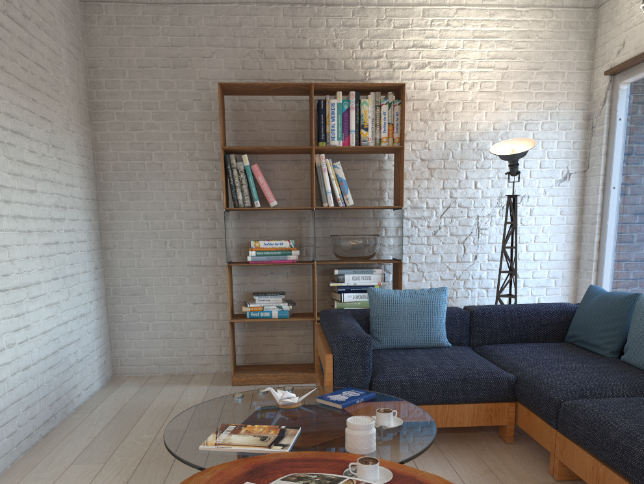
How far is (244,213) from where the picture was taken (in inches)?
182

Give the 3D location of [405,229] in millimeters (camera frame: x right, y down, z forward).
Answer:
(680, -90, 4724)

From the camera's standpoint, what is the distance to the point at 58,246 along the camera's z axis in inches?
144

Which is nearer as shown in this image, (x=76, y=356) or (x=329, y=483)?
(x=329, y=483)

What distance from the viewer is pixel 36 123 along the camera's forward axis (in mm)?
3514

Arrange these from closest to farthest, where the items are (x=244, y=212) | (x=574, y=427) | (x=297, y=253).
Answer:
(x=574, y=427) < (x=297, y=253) < (x=244, y=212)

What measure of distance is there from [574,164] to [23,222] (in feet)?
13.4

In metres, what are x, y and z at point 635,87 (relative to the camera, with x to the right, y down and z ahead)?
(2.27, -1.10, 4.38)

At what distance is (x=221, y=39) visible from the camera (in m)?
4.60

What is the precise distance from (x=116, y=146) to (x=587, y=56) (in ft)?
12.3

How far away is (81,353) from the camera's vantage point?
3.89 meters

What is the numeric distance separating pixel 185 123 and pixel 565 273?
333cm

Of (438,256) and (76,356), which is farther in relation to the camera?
(438,256)

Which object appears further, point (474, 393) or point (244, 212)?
point (244, 212)

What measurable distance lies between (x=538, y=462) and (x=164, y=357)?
3060 millimetres

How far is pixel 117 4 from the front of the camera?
455 centimetres

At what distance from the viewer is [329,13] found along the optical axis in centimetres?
465

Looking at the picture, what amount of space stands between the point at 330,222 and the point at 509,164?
1.52m

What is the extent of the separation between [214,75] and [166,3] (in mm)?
591

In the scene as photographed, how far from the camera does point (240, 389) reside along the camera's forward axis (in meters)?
4.12

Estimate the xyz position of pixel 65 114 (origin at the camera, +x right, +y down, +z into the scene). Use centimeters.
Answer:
(-171, -83, 400)

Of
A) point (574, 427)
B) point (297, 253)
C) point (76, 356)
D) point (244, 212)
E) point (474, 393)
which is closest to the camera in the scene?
point (574, 427)

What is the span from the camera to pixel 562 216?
481cm
